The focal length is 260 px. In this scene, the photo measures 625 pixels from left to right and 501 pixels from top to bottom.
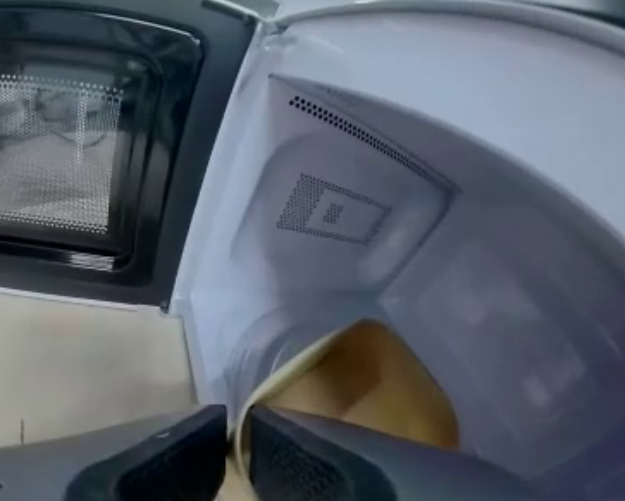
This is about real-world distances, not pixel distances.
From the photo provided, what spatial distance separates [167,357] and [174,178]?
0.152 metres

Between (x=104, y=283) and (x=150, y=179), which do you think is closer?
(x=150, y=179)

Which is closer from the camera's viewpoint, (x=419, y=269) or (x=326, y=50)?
(x=326, y=50)

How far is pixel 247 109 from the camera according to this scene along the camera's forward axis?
0.471 ft

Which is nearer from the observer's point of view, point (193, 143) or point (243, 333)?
point (193, 143)

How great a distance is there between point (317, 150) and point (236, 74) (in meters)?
0.081

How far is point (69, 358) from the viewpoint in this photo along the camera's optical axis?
13.6 centimetres

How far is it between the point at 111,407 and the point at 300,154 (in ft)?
0.778

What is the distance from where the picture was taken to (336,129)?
17.9cm

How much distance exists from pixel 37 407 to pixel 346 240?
32.7cm

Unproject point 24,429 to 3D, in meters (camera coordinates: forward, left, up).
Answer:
(0.080, 0.183, -0.119)

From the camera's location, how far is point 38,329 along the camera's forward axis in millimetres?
133

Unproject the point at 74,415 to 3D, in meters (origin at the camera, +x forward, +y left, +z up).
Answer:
(0.110, 0.160, -0.116)

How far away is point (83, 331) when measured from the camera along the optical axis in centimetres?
15.9

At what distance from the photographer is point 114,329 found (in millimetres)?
178

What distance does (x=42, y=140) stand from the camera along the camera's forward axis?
0.350 feet

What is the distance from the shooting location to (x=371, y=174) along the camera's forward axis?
0.245m

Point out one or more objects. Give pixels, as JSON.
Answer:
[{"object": "tan paper food container", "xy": [383, 383]}]
